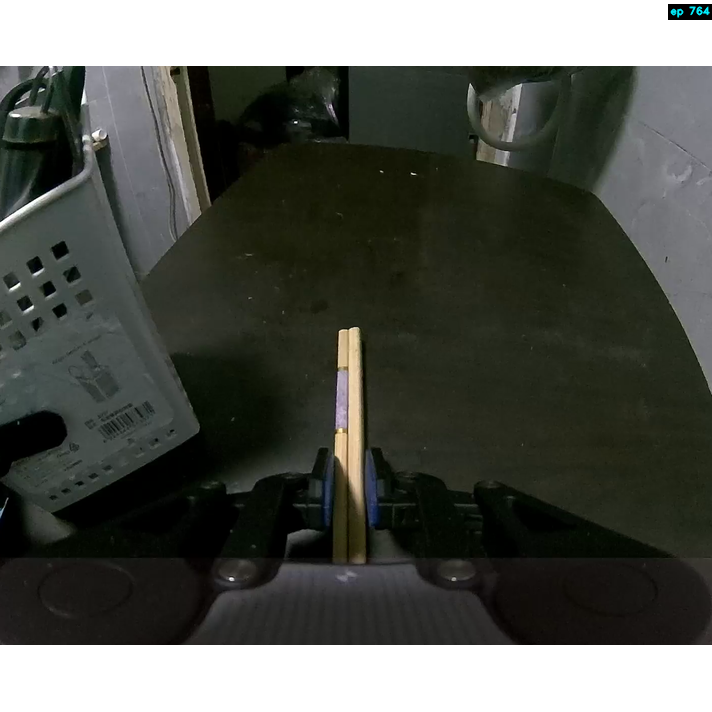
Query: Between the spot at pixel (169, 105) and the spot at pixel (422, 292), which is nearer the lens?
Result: The spot at pixel (422, 292) sits closer.
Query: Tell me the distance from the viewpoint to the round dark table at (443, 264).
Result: Roughly 28.4 cm.
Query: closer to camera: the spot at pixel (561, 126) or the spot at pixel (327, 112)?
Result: That's the spot at pixel (561, 126).
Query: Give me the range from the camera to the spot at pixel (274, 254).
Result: Roughly 28.9 cm.
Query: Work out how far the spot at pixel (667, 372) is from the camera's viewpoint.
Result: That's 21.5 cm.
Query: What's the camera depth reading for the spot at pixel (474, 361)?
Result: It's about 21.8 cm away.
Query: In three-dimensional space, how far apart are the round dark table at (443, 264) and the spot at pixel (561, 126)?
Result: Somewhere around 52.5 cm.
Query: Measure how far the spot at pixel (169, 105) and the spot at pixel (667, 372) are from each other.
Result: Somewhere around 100.8 cm.
